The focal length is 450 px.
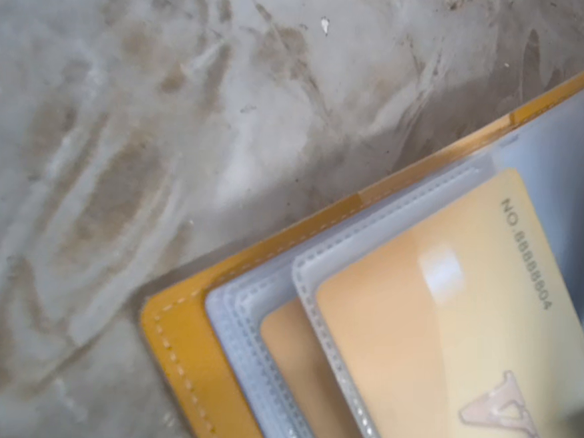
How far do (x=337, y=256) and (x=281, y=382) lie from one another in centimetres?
2.6

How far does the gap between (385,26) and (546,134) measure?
56mm

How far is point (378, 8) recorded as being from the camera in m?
0.143

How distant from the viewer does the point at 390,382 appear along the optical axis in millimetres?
82

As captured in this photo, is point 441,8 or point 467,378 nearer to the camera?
point 467,378

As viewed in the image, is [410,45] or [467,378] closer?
[467,378]

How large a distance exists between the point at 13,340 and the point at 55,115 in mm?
41

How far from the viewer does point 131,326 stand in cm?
8.9

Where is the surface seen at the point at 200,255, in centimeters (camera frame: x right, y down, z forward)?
(-2.0, 0.8, 9.9)

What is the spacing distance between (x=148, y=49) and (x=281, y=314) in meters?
0.063

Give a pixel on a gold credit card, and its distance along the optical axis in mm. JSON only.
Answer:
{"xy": [463, 396], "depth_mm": 85}

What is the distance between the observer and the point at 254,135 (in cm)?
11.3

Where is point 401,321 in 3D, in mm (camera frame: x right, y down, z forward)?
(21, 19, 84)

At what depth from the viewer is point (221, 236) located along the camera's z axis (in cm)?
10.2

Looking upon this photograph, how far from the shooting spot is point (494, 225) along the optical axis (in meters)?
0.093

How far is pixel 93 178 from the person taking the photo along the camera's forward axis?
95 mm

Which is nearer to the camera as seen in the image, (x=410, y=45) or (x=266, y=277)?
(x=266, y=277)

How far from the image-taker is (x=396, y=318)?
8.4 cm
